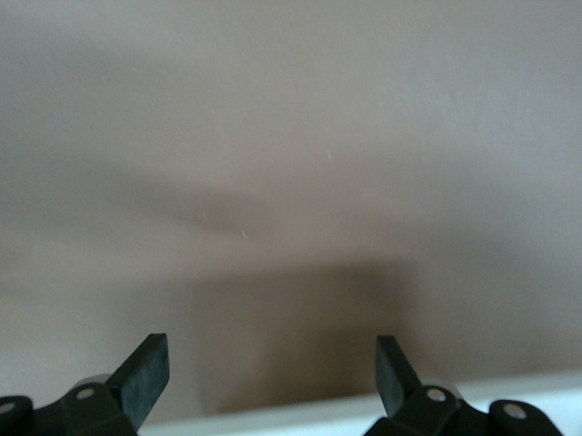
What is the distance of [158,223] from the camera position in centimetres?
29.4

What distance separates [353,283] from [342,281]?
0.011 metres

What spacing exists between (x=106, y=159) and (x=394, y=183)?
0.753 ft

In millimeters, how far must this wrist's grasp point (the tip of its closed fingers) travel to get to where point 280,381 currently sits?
226

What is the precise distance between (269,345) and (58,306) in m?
0.198

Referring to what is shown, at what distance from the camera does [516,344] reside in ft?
1.190

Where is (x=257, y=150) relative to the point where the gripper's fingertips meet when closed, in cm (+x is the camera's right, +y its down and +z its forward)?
(-1.8, -11.8, 11.1)

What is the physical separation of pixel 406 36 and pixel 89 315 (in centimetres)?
35.6

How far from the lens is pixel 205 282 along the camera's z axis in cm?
31.7

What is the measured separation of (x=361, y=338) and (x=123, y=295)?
0.229 metres

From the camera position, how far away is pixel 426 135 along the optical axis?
277 mm

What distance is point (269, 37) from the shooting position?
247 millimetres

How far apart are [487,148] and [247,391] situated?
32.6 cm

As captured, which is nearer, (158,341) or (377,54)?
(158,341)

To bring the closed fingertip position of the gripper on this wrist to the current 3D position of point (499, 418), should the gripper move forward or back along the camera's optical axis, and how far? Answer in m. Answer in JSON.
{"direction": "back", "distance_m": 0.070}

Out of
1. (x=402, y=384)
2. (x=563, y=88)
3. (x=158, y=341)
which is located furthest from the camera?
(x=563, y=88)

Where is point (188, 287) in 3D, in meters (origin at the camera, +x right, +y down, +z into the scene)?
(-0.095, 0.059, 0.318)

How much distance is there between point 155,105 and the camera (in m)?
0.260

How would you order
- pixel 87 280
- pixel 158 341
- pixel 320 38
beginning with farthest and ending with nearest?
1. pixel 87 280
2. pixel 320 38
3. pixel 158 341

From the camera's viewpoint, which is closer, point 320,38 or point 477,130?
point 320,38

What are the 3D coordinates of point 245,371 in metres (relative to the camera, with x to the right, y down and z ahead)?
(-0.050, 0.152, 0.357)

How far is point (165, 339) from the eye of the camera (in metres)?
0.148

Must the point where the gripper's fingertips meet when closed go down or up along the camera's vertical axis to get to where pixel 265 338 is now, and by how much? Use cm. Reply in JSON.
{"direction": "down", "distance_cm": 5.1}

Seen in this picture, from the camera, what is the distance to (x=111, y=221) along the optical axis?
11.47 inches

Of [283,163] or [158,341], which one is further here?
[283,163]

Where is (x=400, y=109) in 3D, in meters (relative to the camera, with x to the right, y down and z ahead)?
(0.082, -0.086, 0.269)

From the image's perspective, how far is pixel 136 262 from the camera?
0.307 metres
